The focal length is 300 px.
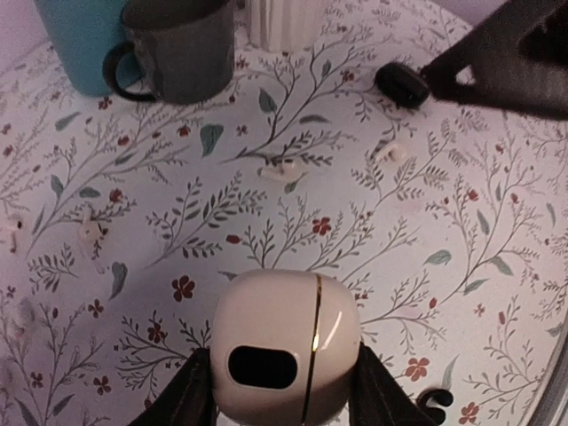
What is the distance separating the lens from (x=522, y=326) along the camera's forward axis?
0.183 meters

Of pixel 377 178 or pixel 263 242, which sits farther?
pixel 377 178

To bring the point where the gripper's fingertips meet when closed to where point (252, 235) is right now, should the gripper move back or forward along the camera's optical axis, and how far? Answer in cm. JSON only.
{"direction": "forward", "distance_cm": 11.3}

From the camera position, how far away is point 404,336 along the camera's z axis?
0.182 metres

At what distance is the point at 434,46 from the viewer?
1.044ft

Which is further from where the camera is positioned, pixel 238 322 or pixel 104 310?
pixel 104 310

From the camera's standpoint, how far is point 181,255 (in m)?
0.199

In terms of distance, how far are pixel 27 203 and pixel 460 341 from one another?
37.3 cm

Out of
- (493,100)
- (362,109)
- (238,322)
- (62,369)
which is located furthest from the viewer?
(362,109)

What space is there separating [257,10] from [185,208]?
7.85 inches

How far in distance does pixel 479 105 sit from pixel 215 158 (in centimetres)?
18.5

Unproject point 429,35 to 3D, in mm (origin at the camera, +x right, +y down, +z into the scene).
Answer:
(199, -233, 329)

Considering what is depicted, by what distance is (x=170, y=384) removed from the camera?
0.069 m

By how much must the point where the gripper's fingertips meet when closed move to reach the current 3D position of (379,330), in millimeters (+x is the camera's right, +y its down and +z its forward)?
(65, 29, 90)

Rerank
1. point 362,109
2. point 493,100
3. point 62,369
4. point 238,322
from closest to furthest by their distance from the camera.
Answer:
point 238,322
point 493,100
point 62,369
point 362,109

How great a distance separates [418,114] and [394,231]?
12.8 centimetres

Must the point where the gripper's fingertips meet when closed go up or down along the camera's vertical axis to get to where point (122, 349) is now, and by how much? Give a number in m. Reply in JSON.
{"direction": "down", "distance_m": 0.042}

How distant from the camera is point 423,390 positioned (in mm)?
166

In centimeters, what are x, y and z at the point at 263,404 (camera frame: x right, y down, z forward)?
(-0.5, 5.5, 7.3)

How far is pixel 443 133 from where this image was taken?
256 mm

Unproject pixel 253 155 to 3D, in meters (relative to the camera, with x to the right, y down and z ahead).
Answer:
(-0.022, -0.041, 0.233)

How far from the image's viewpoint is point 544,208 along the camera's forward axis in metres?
0.230

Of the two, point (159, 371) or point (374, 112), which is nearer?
point (159, 371)

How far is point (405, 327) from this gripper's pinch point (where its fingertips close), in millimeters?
128

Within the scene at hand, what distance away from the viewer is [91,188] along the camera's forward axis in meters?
0.215

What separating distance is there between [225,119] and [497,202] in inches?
10.05

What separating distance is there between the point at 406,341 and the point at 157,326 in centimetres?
16.7
